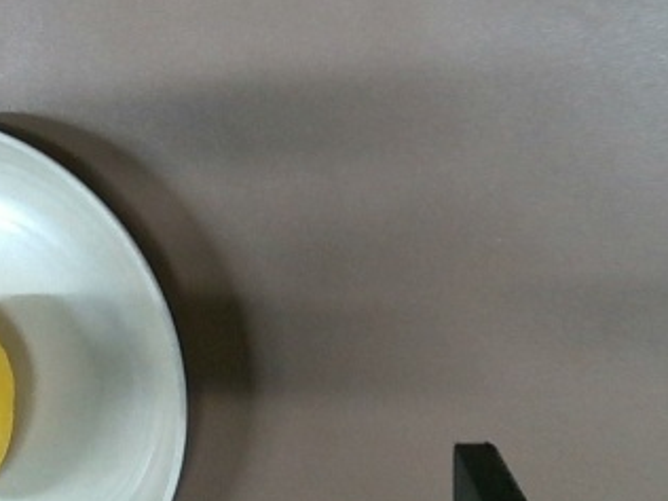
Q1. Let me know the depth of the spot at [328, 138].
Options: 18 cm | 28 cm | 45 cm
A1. 28 cm

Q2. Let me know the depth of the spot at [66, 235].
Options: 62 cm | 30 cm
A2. 30 cm

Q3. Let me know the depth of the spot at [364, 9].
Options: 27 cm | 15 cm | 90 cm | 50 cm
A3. 27 cm

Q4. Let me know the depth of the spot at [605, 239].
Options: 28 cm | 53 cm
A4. 28 cm

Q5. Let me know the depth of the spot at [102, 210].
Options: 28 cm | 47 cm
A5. 28 cm

